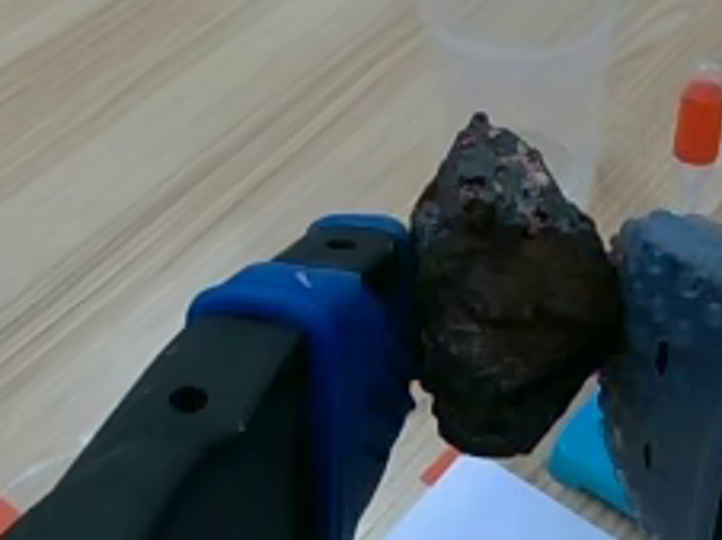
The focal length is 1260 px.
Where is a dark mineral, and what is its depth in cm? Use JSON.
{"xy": [519, 292], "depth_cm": 13.8}
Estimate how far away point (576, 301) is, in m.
0.140
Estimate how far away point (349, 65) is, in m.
0.589
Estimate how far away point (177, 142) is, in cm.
55.6
